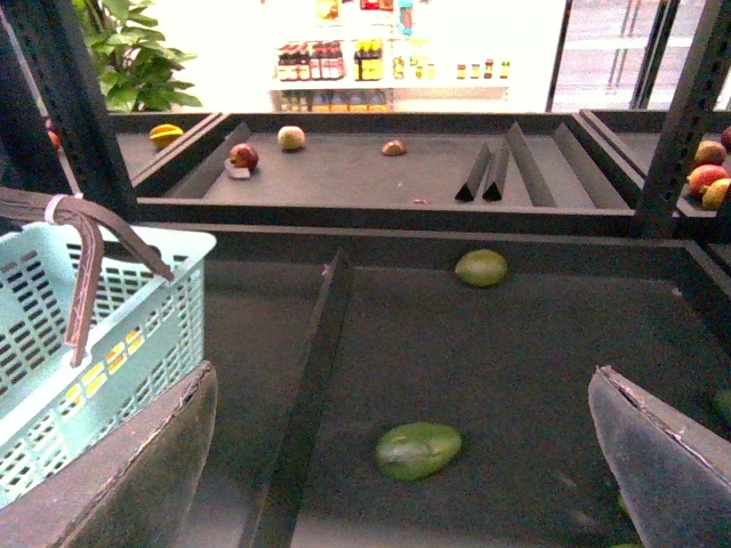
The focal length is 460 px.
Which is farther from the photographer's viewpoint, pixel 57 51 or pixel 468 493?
pixel 57 51

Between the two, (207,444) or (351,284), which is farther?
(351,284)

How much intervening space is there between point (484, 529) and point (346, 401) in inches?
9.23

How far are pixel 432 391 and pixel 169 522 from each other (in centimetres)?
58.1

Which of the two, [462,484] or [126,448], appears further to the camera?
[462,484]

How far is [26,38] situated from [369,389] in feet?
2.690

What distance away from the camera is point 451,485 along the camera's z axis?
1.691ft

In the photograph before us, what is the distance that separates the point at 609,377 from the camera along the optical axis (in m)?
0.094

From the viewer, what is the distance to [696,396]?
610 millimetres

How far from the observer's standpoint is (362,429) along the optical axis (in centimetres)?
58.5

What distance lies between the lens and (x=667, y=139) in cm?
76.7

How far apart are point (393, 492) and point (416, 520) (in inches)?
1.55

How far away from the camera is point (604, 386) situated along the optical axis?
9.5cm

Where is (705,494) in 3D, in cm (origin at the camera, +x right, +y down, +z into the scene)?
(5.3, 3.4, 7.1)

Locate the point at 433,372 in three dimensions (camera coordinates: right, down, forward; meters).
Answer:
(0.098, 0.137, 0.665)

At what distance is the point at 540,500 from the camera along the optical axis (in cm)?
49.5

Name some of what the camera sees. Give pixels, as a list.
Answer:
- basket (69, 331)

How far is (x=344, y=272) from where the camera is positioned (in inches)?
32.84
